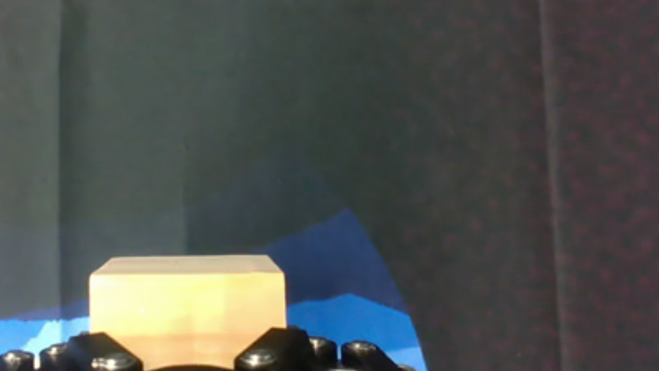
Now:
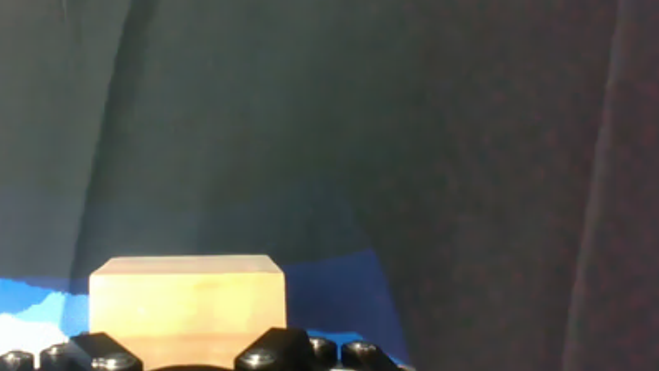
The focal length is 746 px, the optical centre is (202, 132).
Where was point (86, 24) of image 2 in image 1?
[22, 50]
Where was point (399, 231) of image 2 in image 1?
[376, 183]
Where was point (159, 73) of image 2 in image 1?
[105, 83]
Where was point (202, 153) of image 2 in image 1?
[164, 151]
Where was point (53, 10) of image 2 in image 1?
out of view
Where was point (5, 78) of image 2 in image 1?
out of view
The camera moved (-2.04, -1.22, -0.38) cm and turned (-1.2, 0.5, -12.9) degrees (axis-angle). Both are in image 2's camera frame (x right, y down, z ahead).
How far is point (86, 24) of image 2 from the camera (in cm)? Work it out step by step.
Match in image 1: (22, 50)
Lens distortion: small
Corrected for the turn = (22, 50) rotated by (1.2, -0.5, 12.9) degrees = (39, -5)
Parallax in x = 39 − 86 = -47 px
Pixels from centre = 39 − 202 = -163 px
Depth = (focal length × move right − pixels from centre × move ahead) ÷ parallax = (746 × (-2.04) − (-163) × (-0.38)) ÷ (-47) = (-1521.84 − 61.94) ÷ (-47) = -1583.78 ÷ (-47) = 33.7 cm
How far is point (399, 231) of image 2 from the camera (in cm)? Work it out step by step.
Match in image 1: (376, 183)
Lens distortion: small
Corrected for the turn = (376, 183) rotated by (1.2, -0.5, 12.9) degrees = (355, 204)
Parallax in x = 355 − 399 = -44 px
Pixels from centre = 355 − 202 = 153 px
Depth = (focal length × move right − pixels from centre × move ahead) ÷ parallax = (746 × (-2.04) − 153 × (-0.38)) ÷ (-44) = (-1521.84 − (-58.14)) ÷ (-44) = -1463.7 ÷ (-44) = 33.3 cm
